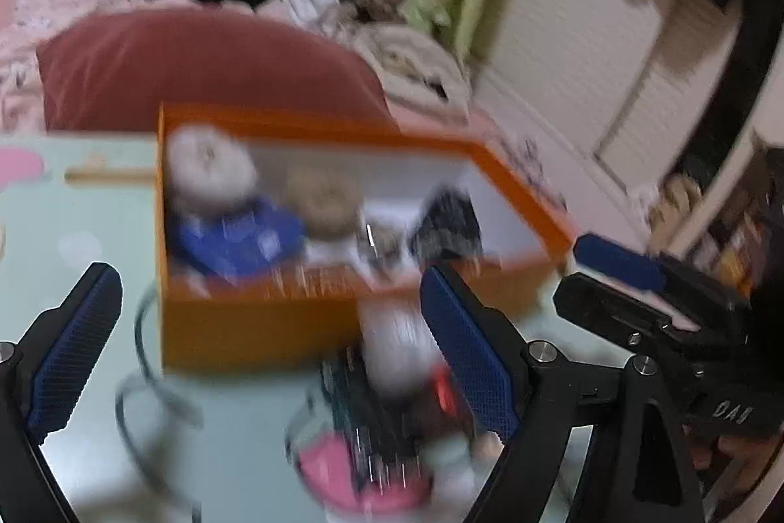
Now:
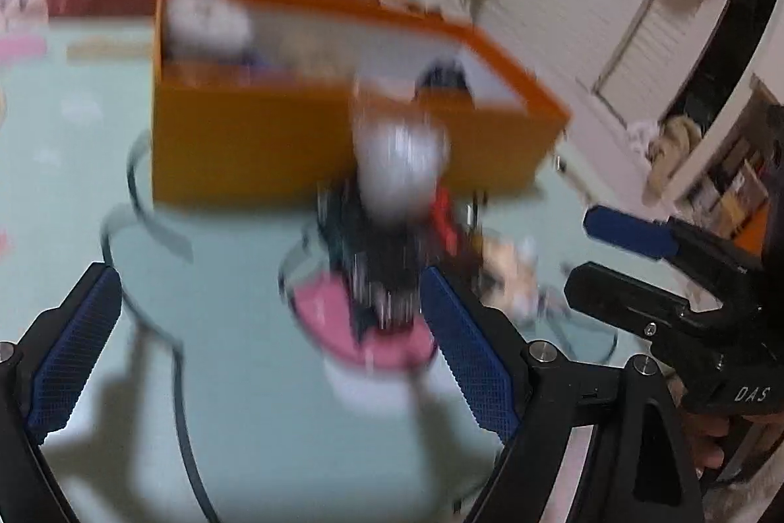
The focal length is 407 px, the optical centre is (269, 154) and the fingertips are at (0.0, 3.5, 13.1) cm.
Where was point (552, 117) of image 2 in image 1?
[555, 242]
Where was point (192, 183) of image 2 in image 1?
[200, 358]
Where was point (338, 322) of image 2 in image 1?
[340, 478]
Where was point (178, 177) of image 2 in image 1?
[186, 354]
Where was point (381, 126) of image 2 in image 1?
[387, 312]
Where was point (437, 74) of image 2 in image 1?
[444, 203]
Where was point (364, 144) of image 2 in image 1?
[371, 326]
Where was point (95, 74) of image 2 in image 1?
[95, 199]
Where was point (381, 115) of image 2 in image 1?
[387, 300]
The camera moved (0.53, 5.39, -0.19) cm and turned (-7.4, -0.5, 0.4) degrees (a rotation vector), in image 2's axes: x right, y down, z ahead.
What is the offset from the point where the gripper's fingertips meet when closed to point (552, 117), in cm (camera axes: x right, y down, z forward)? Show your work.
In image 1: (555, 242)
Lens distortion: too large to triangulate
Depth ~ 19.1 cm
Right of the camera ~ 16.1 cm
Down from the camera ~ -2.2 cm
Offset = (right, down, depth) - fingertips = (16.1, -2.2, 19.1) - (0.0, 3.5, 13.1) = (16.1, -5.7, 6.0) cm
Is that point where the fingertips would close? no
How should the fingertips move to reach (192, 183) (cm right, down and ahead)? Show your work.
In image 1: (200, 358)
Lens distortion: too large to triangulate
Depth ~ 17.3 cm
Right of the camera = (x - centre x) * depth / focal length = (192 - 269) * 17.3 / 407 = -3.3 cm
Down from the camera = (y - centre y) * depth / focal length = (183 - 154) * 17.3 / 407 = 1.2 cm
Offset = (right, down, depth) - fingertips = (-3.3, 1.2, 17.3) - (0.0, 3.5, 13.1) = (-3.3, -2.3, 4.2) cm
Is that point where the fingertips would close? no
